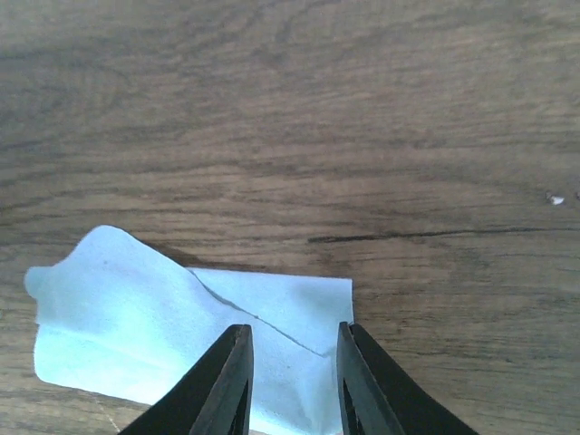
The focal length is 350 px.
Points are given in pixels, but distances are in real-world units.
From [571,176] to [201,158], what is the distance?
0.436 feet

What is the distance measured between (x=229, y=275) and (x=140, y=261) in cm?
4.1

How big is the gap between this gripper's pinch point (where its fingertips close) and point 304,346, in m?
0.03

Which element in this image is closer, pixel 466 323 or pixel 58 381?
pixel 466 323

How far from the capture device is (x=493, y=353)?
0.367ft

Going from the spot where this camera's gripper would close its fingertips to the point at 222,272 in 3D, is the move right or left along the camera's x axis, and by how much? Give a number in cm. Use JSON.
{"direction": "left", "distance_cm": 2.7}

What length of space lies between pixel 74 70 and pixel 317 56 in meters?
0.12

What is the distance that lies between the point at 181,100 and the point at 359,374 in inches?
5.26

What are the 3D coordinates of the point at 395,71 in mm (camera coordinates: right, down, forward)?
(40, -55, 132)

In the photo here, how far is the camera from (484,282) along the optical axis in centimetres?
11.5

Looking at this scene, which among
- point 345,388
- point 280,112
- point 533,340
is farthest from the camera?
point 280,112

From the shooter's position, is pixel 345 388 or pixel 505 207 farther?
pixel 505 207

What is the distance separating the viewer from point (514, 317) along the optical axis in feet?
0.37

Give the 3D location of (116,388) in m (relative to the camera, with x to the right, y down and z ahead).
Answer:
(-0.070, 0.070, 0.143)

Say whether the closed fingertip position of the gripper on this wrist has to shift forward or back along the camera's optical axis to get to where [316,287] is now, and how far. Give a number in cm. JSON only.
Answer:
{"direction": "forward", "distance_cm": 3.3}

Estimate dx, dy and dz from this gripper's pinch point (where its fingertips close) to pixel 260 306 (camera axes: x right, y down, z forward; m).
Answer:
(-0.012, -0.001, 0.037)

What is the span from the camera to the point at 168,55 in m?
0.16

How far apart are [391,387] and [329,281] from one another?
2.62 inches

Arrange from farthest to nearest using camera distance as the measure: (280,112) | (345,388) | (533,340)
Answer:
(280,112) > (533,340) > (345,388)

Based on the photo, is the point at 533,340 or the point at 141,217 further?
the point at 141,217

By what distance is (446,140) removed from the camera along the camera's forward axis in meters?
0.12

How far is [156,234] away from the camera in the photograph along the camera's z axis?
148mm

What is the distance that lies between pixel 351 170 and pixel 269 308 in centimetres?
5.9

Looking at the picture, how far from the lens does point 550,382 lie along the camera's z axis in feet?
0.35

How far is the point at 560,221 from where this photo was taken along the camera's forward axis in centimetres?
11.2

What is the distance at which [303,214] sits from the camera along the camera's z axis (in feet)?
0.44

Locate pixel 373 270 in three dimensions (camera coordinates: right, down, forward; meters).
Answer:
(0.030, 0.019, 0.125)
